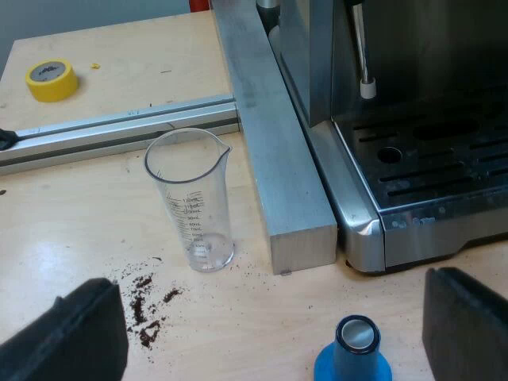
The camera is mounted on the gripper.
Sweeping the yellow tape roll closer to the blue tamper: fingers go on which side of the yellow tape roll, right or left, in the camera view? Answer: Left
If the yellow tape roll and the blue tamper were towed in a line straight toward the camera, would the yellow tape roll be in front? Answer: No
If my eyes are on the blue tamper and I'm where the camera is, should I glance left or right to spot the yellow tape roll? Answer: Left
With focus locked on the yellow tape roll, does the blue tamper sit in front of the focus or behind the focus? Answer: In front of the focus
